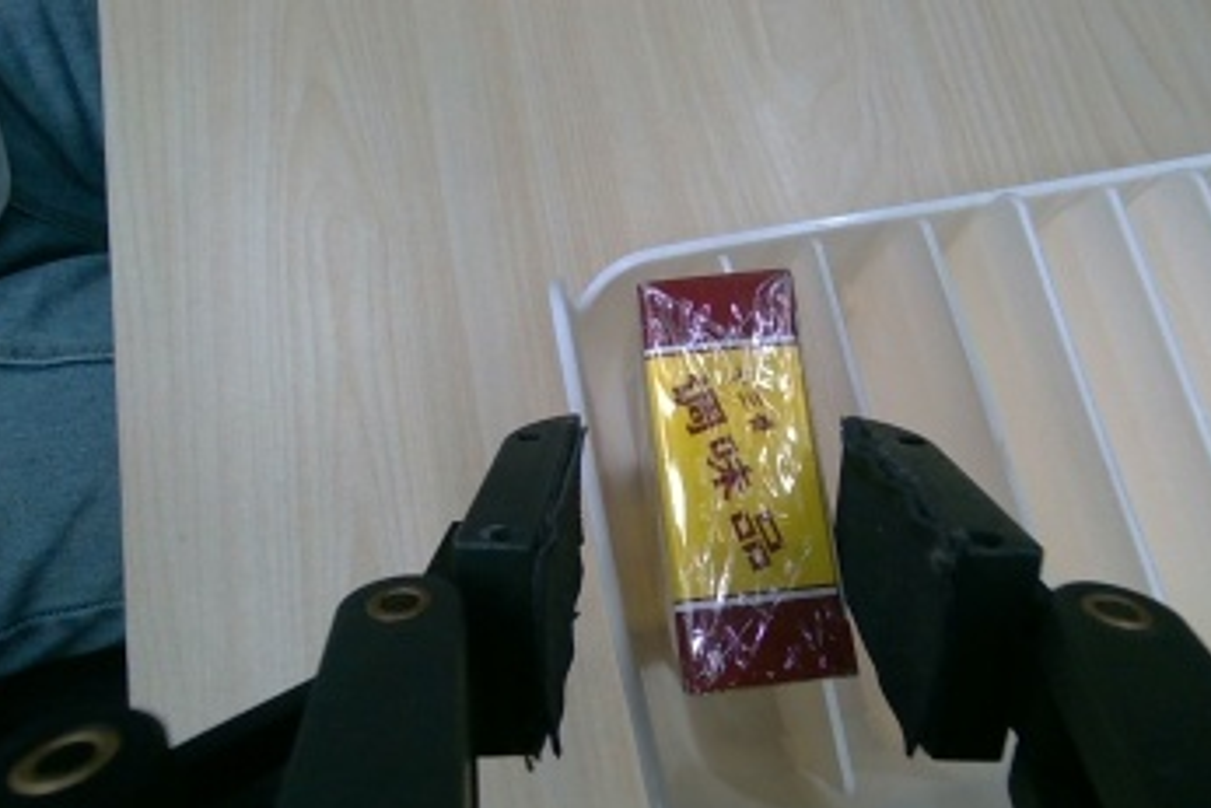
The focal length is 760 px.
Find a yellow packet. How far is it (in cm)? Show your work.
Pixel: (740, 477)
Edge pixels: (704, 279), (770, 683)
Size in the image = √((770 - 704)² + (683 - 279)²) = 409 px
Physical size ≈ 6.8 cm
Distance = focal length · physical size / size in the image = 760 · 6.8 / 409 = 12.6 cm
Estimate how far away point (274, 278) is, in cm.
24.2
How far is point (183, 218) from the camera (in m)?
0.246
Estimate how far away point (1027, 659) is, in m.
0.071
